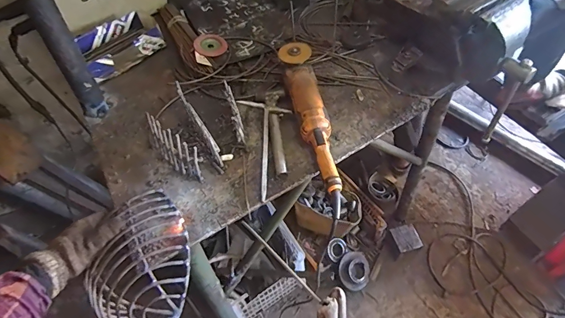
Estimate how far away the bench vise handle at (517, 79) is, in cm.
77.2
